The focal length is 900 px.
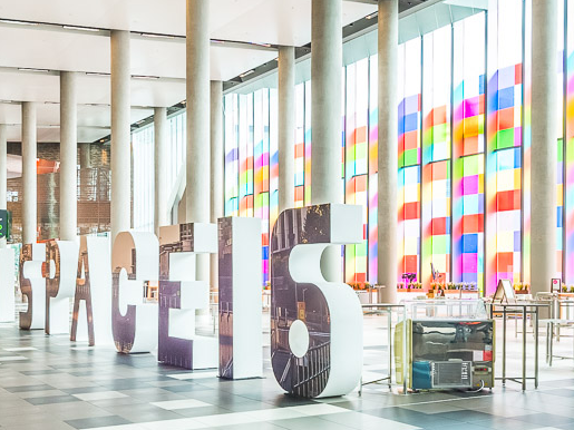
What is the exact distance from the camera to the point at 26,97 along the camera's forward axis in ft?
135

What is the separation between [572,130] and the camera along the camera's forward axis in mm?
25051

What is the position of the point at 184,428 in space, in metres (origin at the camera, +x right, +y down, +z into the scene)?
(-0.96, 2.00, 8.57)

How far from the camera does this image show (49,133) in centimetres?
5140

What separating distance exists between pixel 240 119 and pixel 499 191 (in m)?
20.1

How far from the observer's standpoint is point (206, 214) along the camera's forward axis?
2584 centimetres

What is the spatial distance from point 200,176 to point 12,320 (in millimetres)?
6699

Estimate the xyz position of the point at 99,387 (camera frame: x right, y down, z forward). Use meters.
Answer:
(-2.39, 2.19, 11.61)

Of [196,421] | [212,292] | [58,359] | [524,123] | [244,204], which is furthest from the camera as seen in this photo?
[244,204]

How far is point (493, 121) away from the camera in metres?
27.7

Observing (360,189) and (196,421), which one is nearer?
(196,421)

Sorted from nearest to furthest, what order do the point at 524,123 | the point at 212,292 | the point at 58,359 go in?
the point at 58,359
the point at 524,123
the point at 212,292

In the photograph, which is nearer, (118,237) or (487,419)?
(487,419)

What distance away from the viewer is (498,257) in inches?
1086

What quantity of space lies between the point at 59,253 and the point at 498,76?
1443 centimetres

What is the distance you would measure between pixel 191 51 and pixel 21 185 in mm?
19849

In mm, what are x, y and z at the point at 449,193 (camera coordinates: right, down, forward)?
(5423, -747, 29817)

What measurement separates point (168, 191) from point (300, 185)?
7699 mm

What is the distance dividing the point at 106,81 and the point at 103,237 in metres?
20.8

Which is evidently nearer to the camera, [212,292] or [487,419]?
[487,419]

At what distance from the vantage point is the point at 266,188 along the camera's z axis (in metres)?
42.7

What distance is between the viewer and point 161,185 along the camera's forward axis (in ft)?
136

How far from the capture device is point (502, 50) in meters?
27.5
